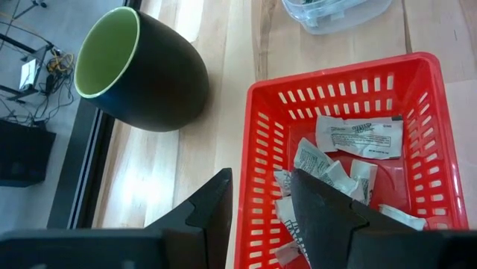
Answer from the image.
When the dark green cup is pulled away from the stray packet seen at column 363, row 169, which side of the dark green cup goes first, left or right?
left
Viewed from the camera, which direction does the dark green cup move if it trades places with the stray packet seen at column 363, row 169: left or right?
right
